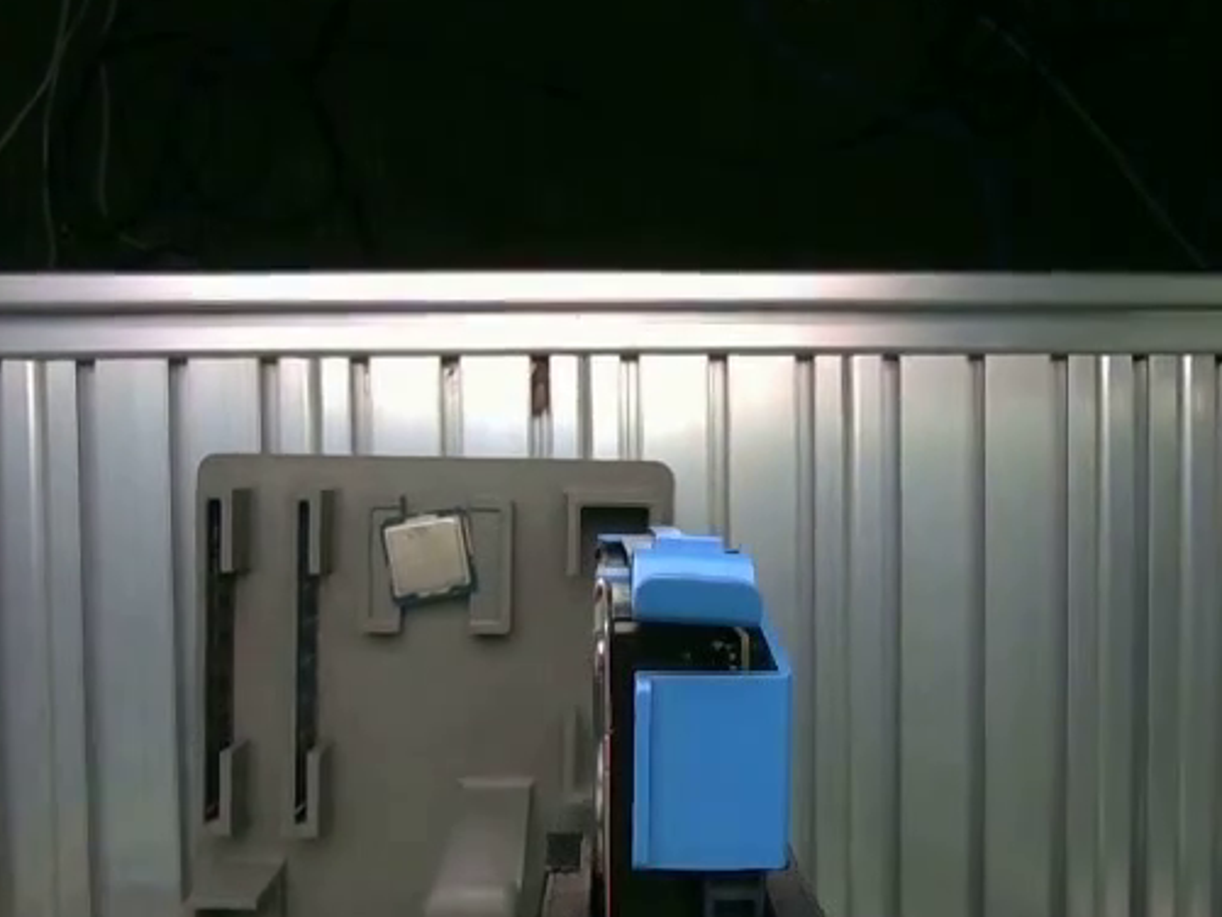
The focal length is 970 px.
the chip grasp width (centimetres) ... 3.6
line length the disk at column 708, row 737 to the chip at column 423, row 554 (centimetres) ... 31.0
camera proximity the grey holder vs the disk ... disk
